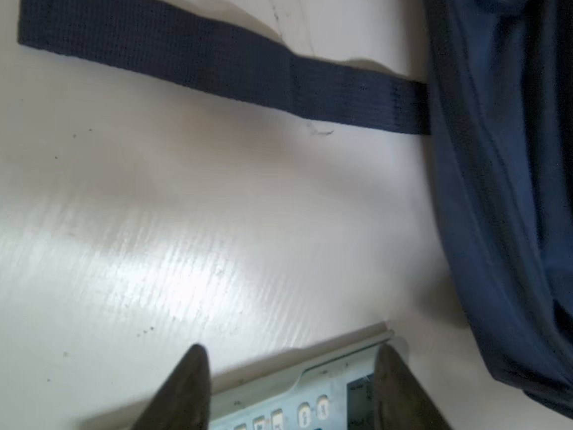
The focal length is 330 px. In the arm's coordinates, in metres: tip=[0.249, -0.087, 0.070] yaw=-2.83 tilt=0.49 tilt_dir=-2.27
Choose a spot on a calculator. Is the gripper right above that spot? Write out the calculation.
Calculator: at (282, 425)
Where the gripper would land: (237, 265)
Error right in the picture ≈ 0.019 m
Error up in the picture ≈ -0.087 m
Picture right, in the arm's axes = (cos(yaw), sin(yaw)) = (cos(-2.83), sin(-2.83)) = (-0.952, -0.307)
Picture up, in the arm's axes = (-sin(yaw), cos(yaw)) = (0.307, -0.952)
Move = error right × picture right + error up × picture up = 0.019 × (-0.952, -0.307) + (-0.087) × (0.307, -0.952) = (-0.045, 0.077) m
Target = tip + move = (0.249, -0.087) + (-0.045, 0.077) = (0.204, -0.010) m
Distance to move = √((-0.045)² + 0.077²) = 0.089 m
Lined up (within 0.02 m)? 0.089 ≥ 0.02, so no
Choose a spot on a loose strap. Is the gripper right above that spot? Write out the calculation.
Loose strap: at (178, 41)
Where the gripper would land: (237, 265)
Error right in the picture ≈ -0.019 m
Error up in the picture ≈ 0.087 m
Picture right, in the arm's axes = (cos(yaw), sin(yaw)) = (cos(-2.83), sin(-2.83)) = (-0.952, -0.307)
Picture up, in the arm's axes = (-sin(yaw), cos(yaw)) = (0.307, -0.952)
Move = error right × picture right + error up × picture up = -0.019 × (-0.952, -0.307) + 0.087 × (0.307, -0.952) = (0.045, -0.077) m
Target = tip + move = (0.249, -0.087) + (0.045, -0.077) = (0.294, -0.164) m
Distance to move = √(0.045² + (-0.077)²) = 0.089 m
Lined up (within 0.02 m)? 0.089 ≥ 0.02, so no
